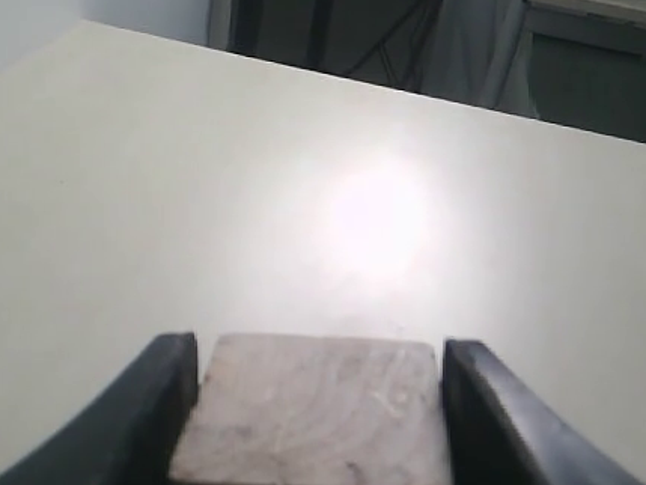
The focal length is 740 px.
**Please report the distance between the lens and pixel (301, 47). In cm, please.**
284.7

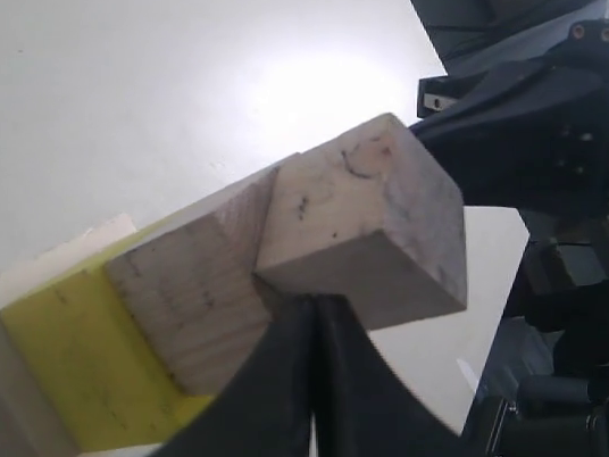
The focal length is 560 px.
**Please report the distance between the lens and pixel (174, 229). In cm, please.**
14.8

